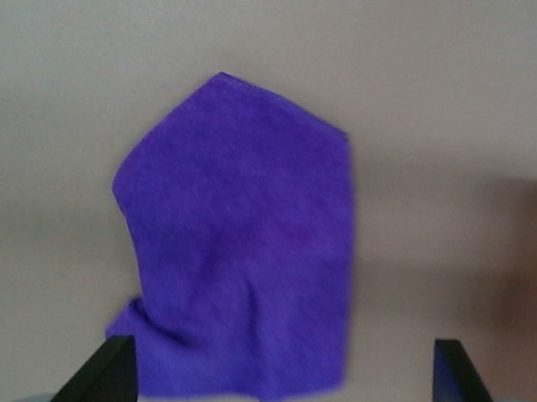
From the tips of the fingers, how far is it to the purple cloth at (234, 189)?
The gap from the gripper tips to the purple cloth at (234, 189) is around 17.9 centimeters.
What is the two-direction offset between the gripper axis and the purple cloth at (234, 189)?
Aligning the claw with the purple cloth at (234, 189) in the gripper's own frame takes 4.6 centimeters to the left and 2.4 centimeters up.
